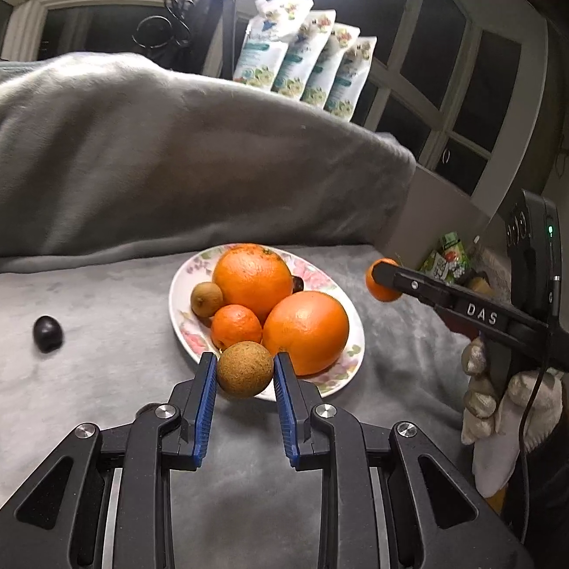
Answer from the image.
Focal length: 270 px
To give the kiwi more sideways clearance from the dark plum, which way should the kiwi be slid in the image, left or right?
right
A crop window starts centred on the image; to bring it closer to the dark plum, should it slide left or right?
left
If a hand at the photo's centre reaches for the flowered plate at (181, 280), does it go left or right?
left
